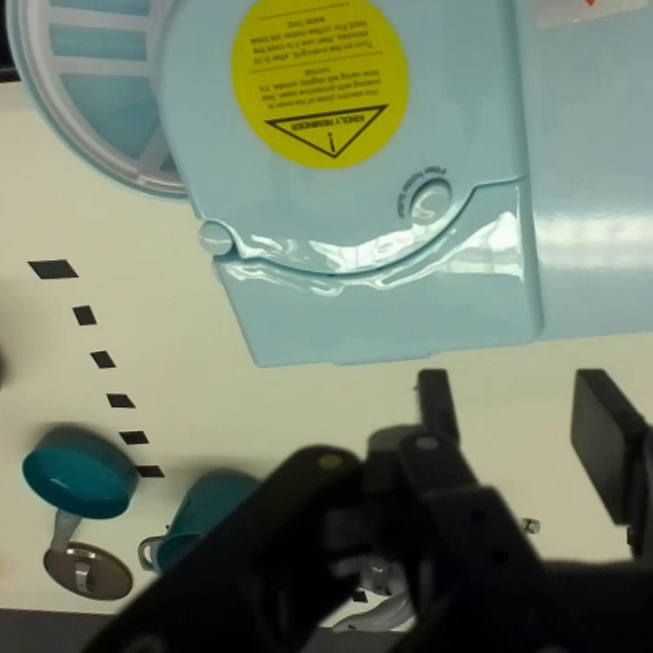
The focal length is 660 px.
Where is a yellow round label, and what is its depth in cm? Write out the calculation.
Location: (320, 60)
Edge pixels: (234, 84), (408, 84)
Apparent span = 408 − 234 = 174 px
Actual span ≈ 6.5 cm
Distance from the camera = focal length × actual span ÷ apparent span = 660 × 6.5 ÷ 174 = 24.7 cm
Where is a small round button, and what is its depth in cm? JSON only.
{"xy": [433, 196], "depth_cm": 25.9}
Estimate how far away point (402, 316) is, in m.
0.297
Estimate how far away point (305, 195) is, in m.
0.268
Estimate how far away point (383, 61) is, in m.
0.233
